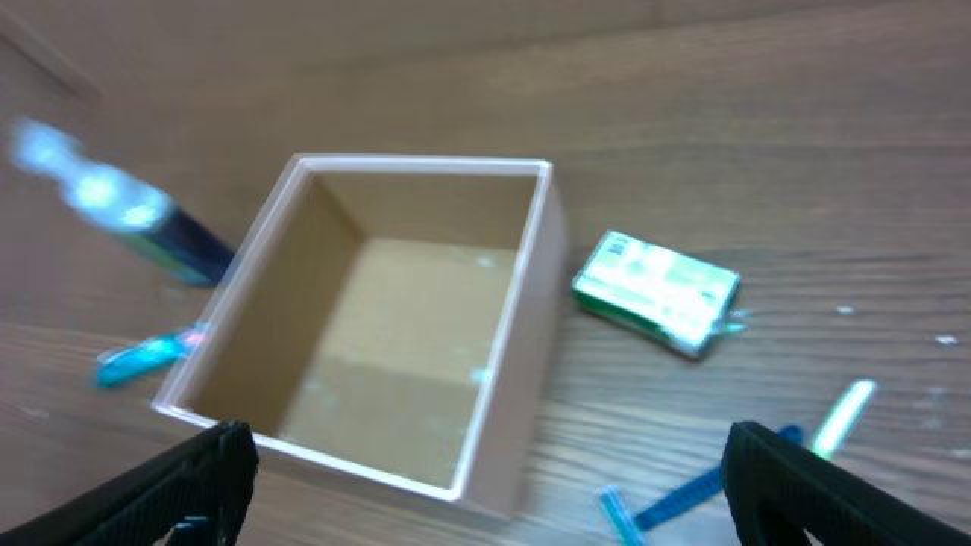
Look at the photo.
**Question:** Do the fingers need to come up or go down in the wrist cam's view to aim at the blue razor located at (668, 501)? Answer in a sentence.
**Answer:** Nudge it down.

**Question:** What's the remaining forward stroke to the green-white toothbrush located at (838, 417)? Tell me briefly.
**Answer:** 14.1 centimeters.

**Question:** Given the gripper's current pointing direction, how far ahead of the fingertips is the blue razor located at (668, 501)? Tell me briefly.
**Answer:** 12.2 centimeters ahead.

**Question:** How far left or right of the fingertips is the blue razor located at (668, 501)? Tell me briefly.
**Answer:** Roughly 10.3 centimeters to the right.

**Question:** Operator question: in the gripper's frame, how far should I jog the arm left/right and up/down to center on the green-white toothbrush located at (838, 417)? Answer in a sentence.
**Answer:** It's 19.7 centimeters to the right and 11.5 centimeters down in the gripper's frame.

